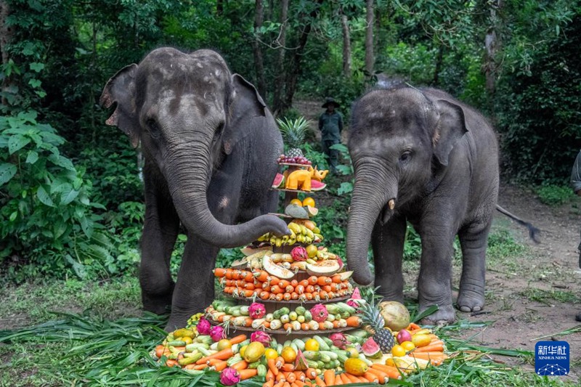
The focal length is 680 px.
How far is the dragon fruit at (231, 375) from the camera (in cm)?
468.4
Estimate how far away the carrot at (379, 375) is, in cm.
479.7
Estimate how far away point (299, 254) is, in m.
5.31
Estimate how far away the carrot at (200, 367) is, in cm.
494.1
